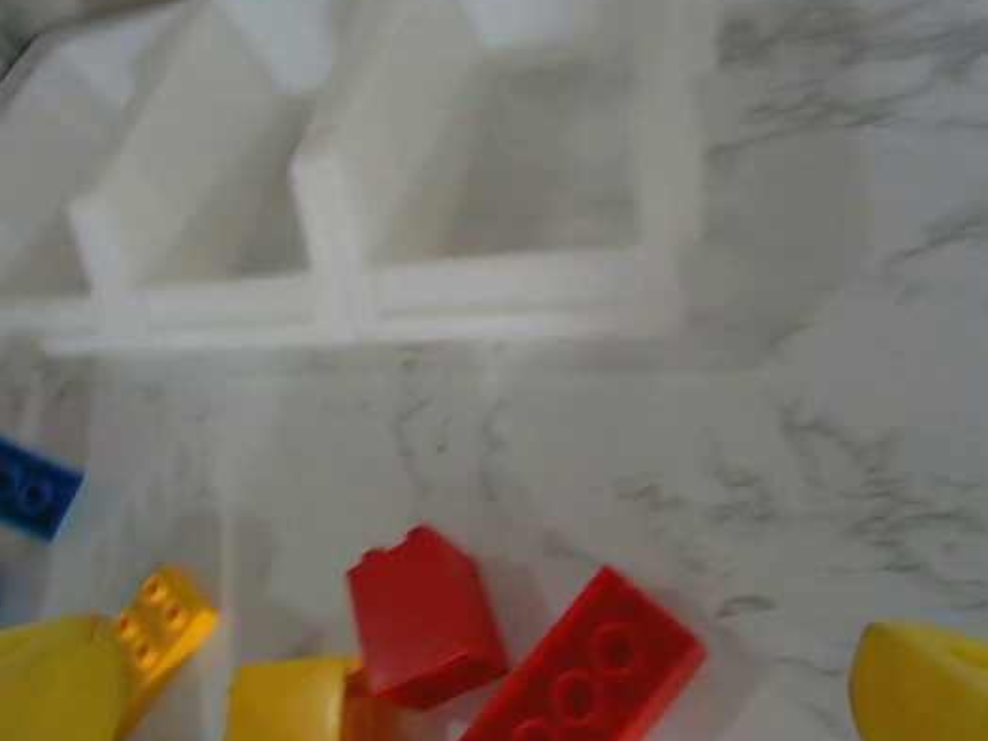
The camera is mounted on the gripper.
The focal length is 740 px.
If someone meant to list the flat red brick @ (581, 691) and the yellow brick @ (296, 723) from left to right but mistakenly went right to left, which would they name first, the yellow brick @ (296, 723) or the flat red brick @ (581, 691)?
The flat red brick
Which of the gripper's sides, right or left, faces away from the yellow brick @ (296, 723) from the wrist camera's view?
Right
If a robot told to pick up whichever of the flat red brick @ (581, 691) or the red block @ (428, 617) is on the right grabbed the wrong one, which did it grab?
The red block
